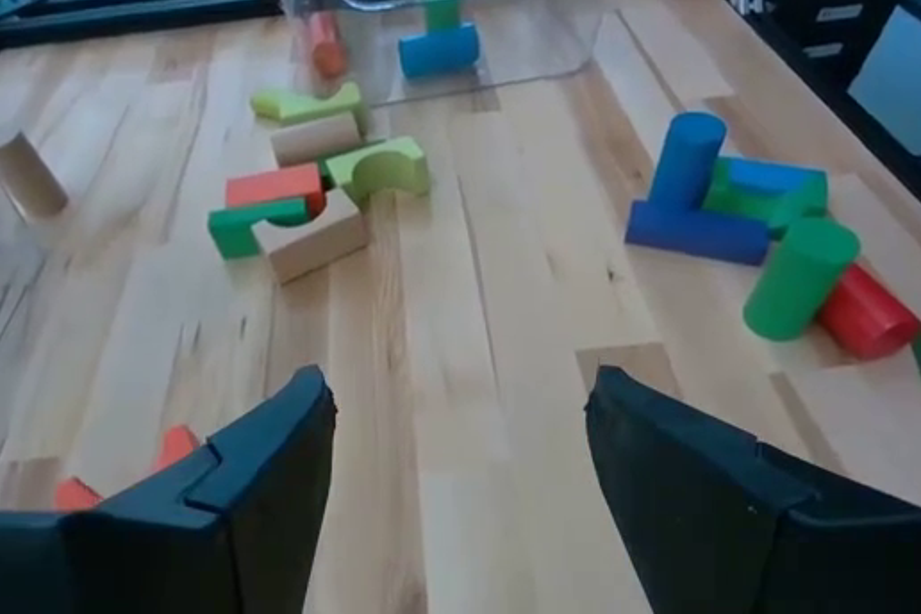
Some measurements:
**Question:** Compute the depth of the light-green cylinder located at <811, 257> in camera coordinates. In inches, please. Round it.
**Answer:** 10 inches

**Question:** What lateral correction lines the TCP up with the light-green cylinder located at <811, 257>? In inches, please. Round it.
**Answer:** Right: 7 inches

